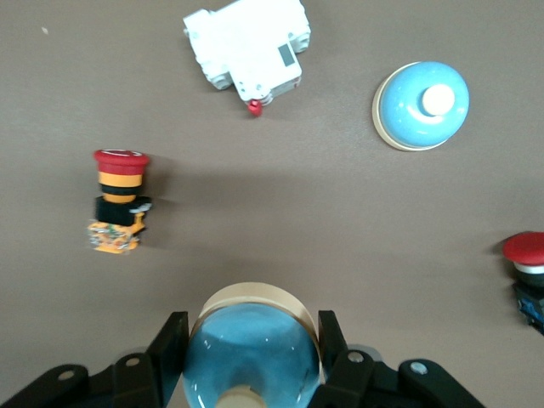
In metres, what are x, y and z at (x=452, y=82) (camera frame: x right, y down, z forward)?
(0.122, -0.084, 0.222)

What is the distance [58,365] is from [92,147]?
0.203 meters

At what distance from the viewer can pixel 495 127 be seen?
9.89 inches

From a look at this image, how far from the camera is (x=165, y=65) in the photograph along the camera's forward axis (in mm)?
255

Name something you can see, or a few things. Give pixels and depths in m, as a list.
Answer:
- blue bell (251, 352): 0.127 m

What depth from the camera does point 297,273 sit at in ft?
0.902

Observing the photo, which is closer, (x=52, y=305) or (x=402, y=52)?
(x=402, y=52)

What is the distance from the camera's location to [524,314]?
0.263 m

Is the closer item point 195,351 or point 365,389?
point 365,389

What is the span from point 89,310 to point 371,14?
0.337 m

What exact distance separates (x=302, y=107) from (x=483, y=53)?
0.141 metres

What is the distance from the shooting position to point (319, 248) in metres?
0.271

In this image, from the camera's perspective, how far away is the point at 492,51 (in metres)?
0.243

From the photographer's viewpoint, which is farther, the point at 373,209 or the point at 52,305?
the point at 52,305

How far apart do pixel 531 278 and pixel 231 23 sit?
287mm

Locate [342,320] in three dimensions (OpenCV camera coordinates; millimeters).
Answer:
(59, 99, 280)

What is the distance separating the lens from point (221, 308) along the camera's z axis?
0.472 feet

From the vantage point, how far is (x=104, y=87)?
260 mm
